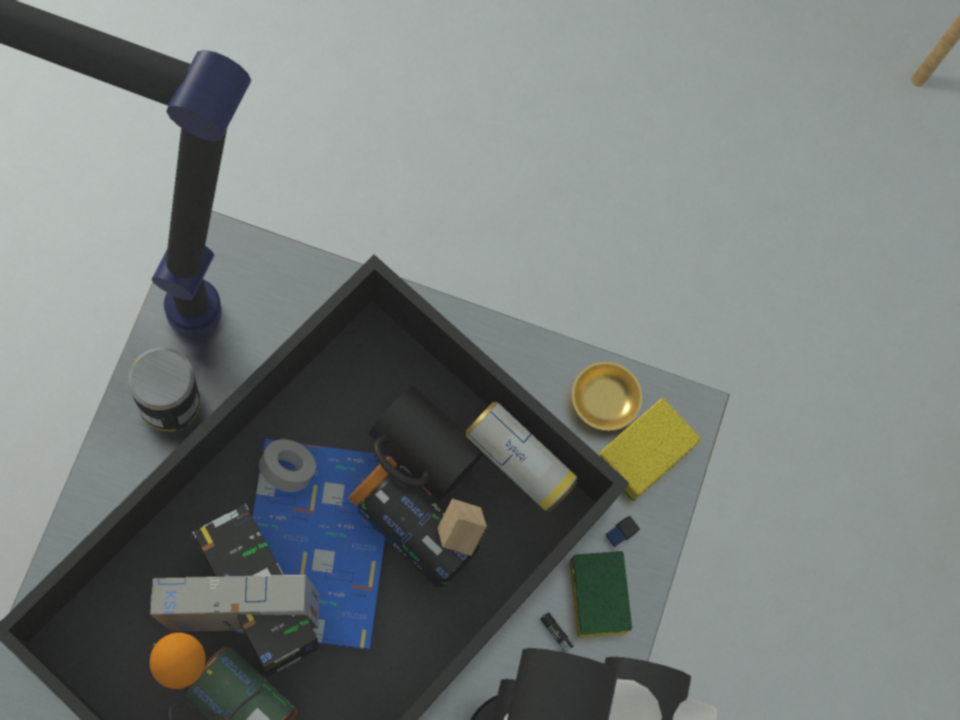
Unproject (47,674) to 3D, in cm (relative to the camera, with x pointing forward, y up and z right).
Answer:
(173.4, -33.6, -46.2)

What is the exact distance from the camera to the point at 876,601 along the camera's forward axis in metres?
2.815

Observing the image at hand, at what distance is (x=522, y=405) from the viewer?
6.169 feet

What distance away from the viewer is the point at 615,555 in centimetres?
191.4

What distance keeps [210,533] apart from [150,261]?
3.813ft

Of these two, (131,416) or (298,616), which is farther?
(131,416)

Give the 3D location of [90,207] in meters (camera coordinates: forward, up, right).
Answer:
(2.894, 0.272, -0.694)

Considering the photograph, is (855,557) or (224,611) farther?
(855,557)

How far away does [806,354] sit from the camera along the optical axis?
2935 mm

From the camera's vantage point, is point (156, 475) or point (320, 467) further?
point (320, 467)

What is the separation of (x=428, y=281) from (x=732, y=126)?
0.657m

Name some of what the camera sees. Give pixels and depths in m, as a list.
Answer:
- sponge (600, 594): 1.899 m
- plug (622, 531): 1.942 m

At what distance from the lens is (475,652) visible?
1.781 m

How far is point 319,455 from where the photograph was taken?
76.21 inches

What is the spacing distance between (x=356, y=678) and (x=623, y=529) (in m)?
0.361

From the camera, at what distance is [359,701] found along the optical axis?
186.9 centimetres

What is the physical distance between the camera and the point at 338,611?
74.19 inches

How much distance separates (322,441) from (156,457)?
0.198m
